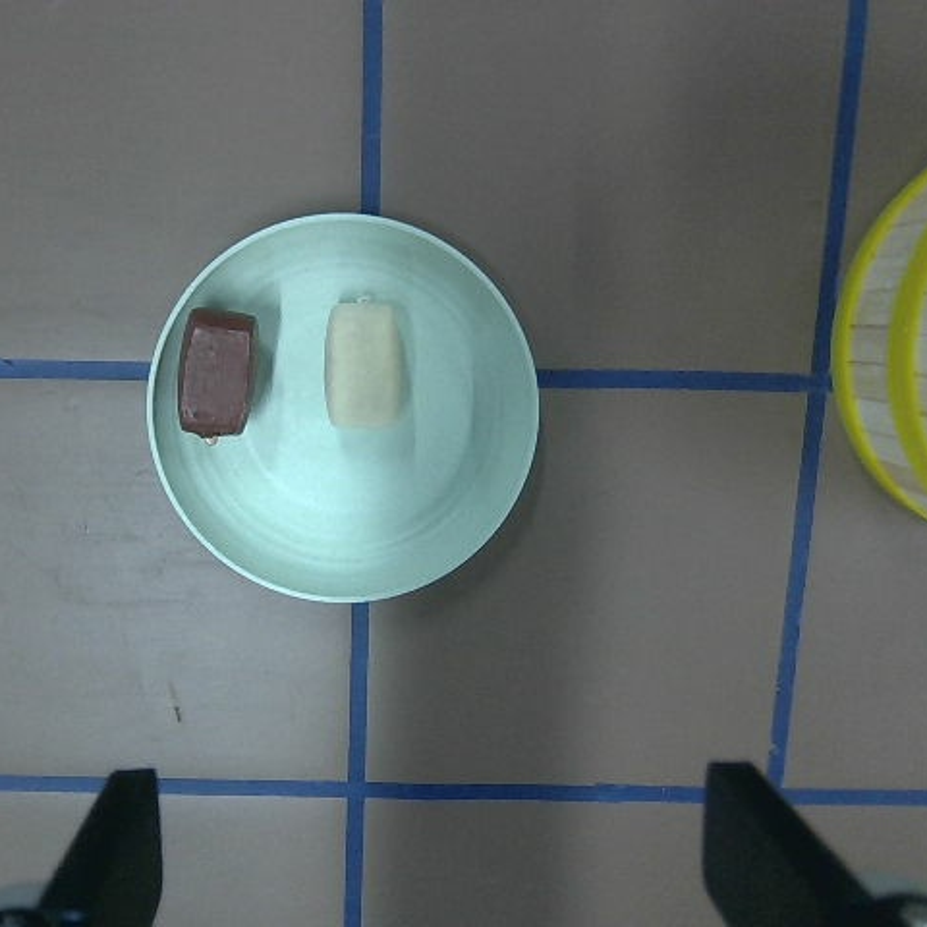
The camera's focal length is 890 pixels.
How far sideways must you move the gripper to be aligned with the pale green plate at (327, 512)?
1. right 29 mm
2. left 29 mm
2
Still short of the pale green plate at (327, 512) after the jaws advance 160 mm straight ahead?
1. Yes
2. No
1
